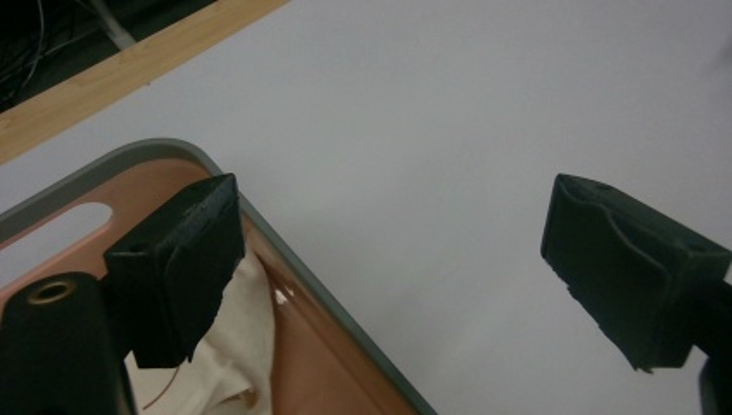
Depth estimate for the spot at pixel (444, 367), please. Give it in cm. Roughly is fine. ~21 cm
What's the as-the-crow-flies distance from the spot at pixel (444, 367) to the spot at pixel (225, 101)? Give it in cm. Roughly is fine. ~28 cm
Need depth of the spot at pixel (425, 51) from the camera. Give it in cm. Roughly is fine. ~36 cm
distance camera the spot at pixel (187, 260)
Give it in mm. ~73 mm
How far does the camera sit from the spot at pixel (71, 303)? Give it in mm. ~61 mm
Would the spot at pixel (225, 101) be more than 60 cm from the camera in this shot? no
